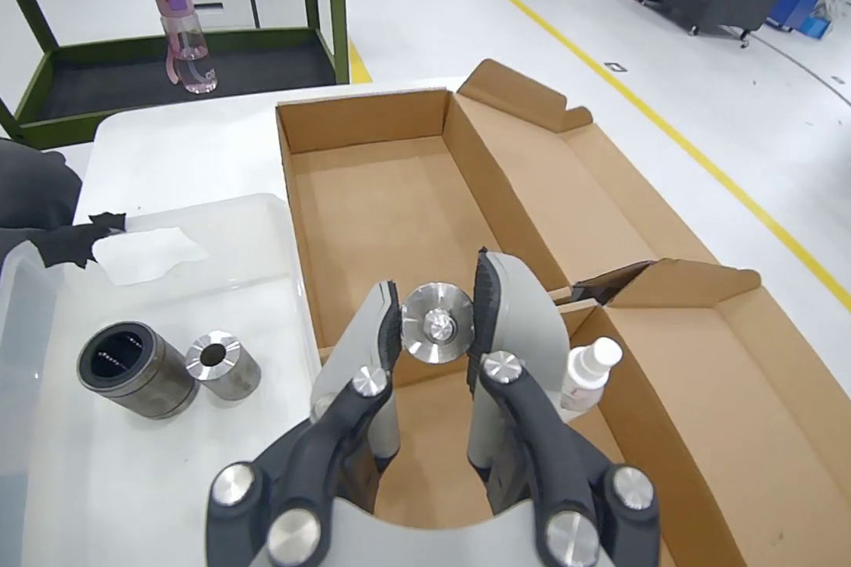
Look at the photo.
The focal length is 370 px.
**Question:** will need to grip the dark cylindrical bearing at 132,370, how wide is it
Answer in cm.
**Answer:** 5.5 cm

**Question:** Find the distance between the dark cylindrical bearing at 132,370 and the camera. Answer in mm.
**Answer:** 238 mm

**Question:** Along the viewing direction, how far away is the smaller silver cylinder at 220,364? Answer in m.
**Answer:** 0.266 m

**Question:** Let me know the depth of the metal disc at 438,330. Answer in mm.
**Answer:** 122 mm

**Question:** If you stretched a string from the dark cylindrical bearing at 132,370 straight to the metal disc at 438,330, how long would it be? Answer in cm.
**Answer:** 24.4 cm

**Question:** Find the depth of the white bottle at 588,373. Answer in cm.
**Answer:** 20.9 cm

